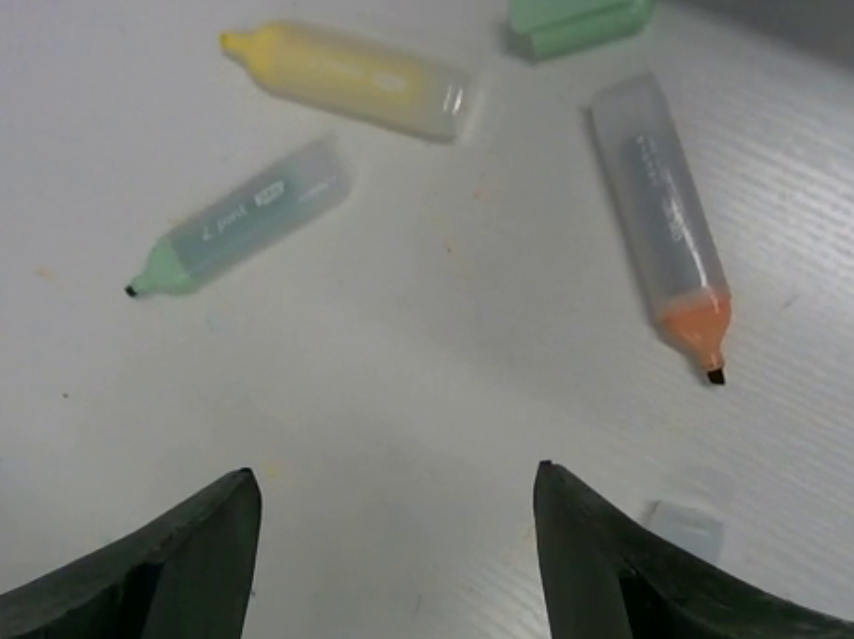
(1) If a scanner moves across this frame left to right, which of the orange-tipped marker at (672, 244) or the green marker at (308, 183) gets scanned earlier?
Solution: the green marker
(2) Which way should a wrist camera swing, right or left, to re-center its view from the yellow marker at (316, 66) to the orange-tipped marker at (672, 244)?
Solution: right
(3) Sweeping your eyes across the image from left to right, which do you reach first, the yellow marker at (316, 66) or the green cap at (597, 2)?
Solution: the yellow marker
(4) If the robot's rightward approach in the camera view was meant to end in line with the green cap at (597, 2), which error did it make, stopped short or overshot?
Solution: stopped short
